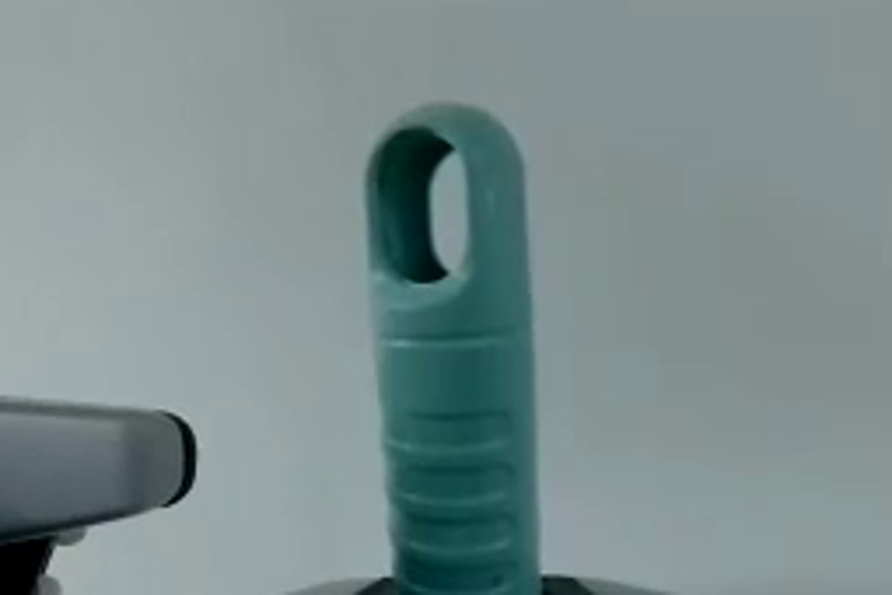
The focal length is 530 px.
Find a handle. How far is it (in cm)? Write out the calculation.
Location: (456, 358)
Edge pixels: (383, 393), (533, 386)
Size in pixels = sqrt((533 - 383)^2 + (393 - 386)^2) = 150 px
Actual size: about 2.3 cm
Distance from the camera = focal length * actual size / size in pixels = 530 * 2.3 / 150 = 8.1 cm
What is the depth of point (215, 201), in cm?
24.1
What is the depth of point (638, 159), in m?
0.201
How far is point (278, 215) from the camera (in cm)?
23.4
